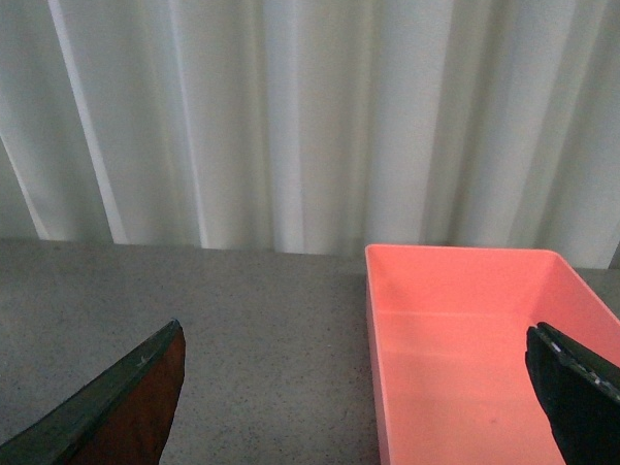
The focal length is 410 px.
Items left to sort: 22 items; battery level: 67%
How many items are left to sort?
There are 22 items left to sort.
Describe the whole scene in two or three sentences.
A dark grey, speckled surface stretches back to a pale, pleated curtain. An empty, salmon-coloured bin sits on the right side of the surface. Dark gripper fingers reach in from the lower left and lower right edges of the view.
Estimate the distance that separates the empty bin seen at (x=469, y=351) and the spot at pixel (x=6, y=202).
About 78.4 centimetres.
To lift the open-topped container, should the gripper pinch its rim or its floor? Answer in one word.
Rim
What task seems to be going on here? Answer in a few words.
Possibly placing items in a bin
